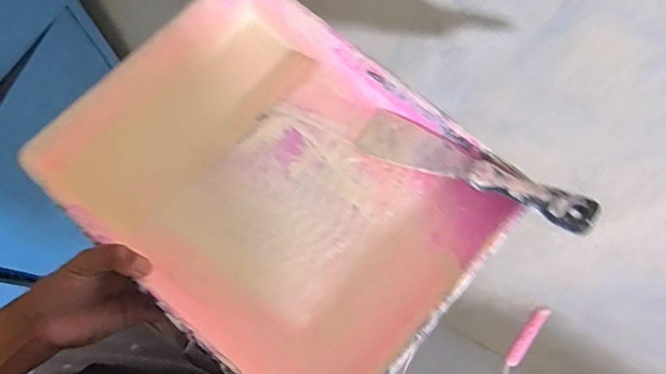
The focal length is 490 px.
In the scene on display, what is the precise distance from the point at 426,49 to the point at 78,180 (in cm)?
45.2

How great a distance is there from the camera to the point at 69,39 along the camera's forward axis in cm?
96.0

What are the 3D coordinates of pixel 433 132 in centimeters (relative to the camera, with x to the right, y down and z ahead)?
(9.1, -5.0, 45.1)

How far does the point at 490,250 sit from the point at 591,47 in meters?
0.27

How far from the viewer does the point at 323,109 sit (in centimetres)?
48.4

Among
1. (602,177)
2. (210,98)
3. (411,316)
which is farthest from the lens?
(602,177)

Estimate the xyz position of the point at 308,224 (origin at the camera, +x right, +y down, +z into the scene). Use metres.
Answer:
(-0.023, 0.034, 0.438)

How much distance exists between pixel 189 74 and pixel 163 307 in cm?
22.8

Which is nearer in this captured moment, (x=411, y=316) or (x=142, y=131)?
(x=411, y=316)

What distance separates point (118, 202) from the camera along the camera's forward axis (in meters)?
0.46

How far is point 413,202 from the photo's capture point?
440 millimetres

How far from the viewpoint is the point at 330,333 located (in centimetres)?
39.6

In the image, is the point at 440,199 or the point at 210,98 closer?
the point at 440,199

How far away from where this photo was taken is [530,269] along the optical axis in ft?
3.77

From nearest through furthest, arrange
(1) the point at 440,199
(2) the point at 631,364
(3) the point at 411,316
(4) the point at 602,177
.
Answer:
(3) the point at 411,316 < (1) the point at 440,199 < (4) the point at 602,177 < (2) the point at 631,364

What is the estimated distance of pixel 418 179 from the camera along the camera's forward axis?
1.482ft

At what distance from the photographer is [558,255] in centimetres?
100.2

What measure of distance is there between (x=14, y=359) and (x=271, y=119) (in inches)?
11.55

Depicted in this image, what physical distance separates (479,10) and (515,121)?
0.664 feet

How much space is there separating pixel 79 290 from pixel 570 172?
65.2 centimetres

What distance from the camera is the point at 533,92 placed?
623mm

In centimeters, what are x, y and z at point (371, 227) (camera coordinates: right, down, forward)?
(3.3, 3.6, 43.2)

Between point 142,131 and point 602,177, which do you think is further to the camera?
point 602,177
